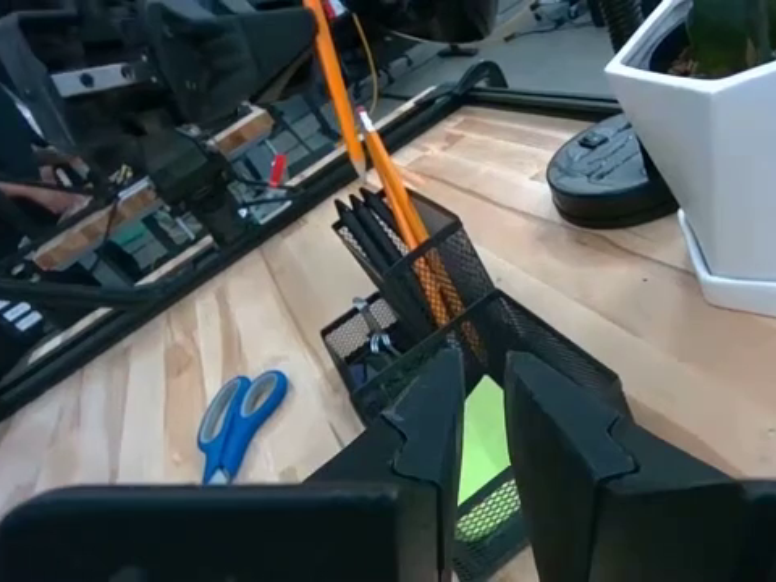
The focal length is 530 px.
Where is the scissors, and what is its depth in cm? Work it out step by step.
Position in the image: (248, 398)
Edges: (204, 470), (264, 374)
Apparent size = √((264 − 204)² + (470 − 374)²) = 113 px
Physical size ≈ 8.3 cm
Depth = focal length × physical size / apparent size = 530 × 8.3 / 113 = 38.9 cm
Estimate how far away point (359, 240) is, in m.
0.34
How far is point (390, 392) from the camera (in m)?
0.29
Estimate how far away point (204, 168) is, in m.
0.64
